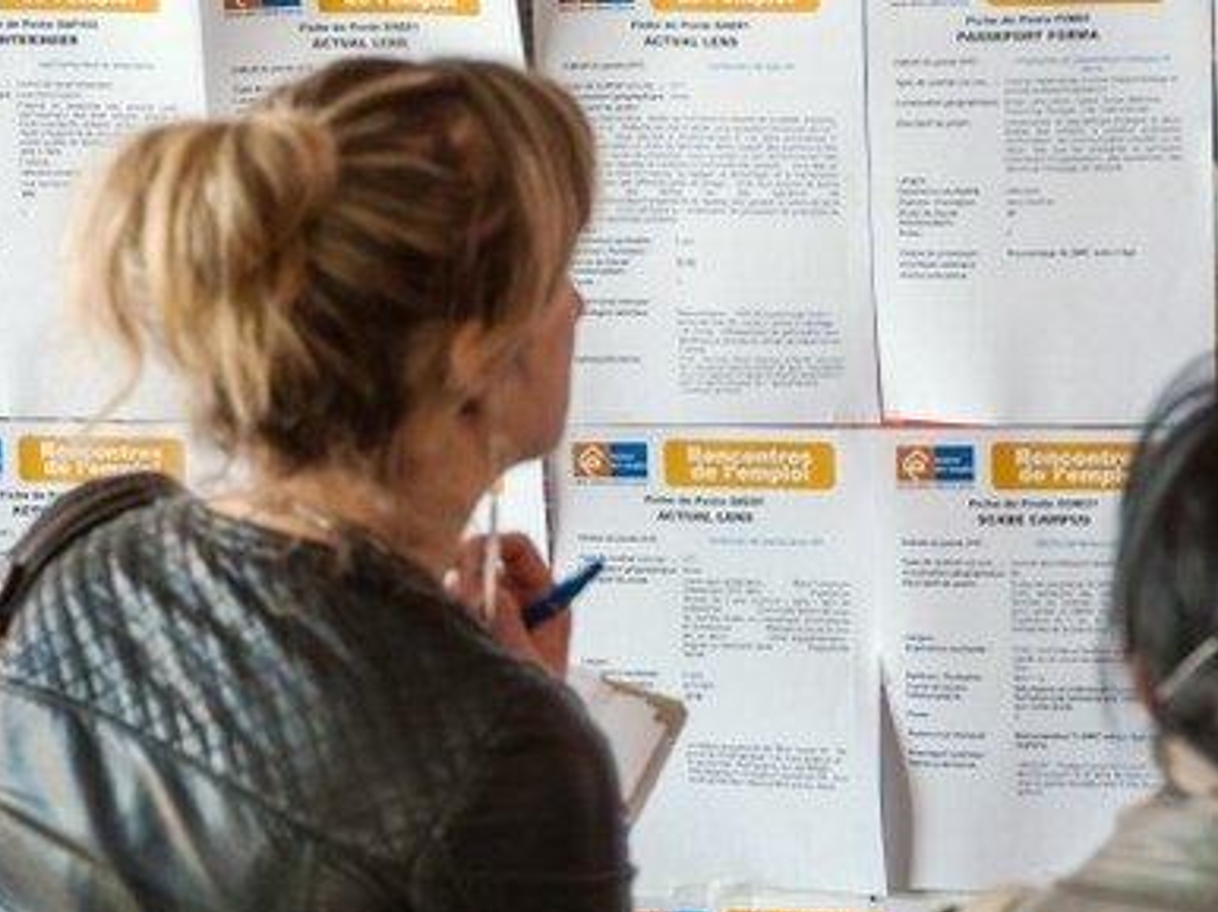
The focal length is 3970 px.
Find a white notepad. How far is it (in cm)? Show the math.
Pixel: (629, 730)
Edge pixels: (591, 670), (654, 784)
Size in pixels = sqrt((654 - 591)^2 + (784 - 670)^2) = 130 px
Actual size ≈ 7.7 cm
Depth = focal length * actual size / size in pixels = 3970 * 7.7 / 130 = 235.1 cm
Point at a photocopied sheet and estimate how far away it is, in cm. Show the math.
Pixel: (739, 642)
Edge pixels: (689, 430), (796, 888)
Size in pixels = sqrt((796 - 689)^2 + (888 - 430)^2) = 470 px
Actual size ≈ 29.3 cm
Depth = focal length * actual size / size in pixels = 3970 * 29.3 / 470 = 247.5 cm
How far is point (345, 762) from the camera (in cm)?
189.5
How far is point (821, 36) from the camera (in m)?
2.391
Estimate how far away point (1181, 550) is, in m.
1.751
